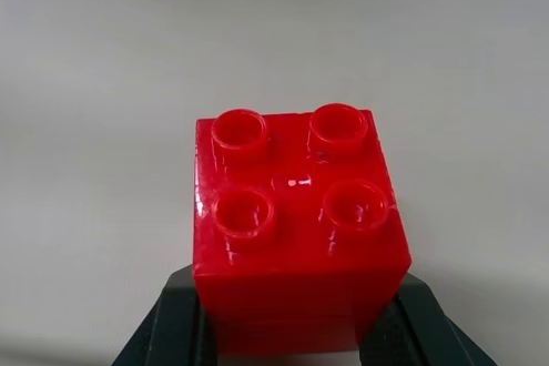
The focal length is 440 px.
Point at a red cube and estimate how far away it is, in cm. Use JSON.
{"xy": [301, 248], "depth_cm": 6.7}
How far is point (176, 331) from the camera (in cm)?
6.8
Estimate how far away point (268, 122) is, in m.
0.079
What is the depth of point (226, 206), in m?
0.068
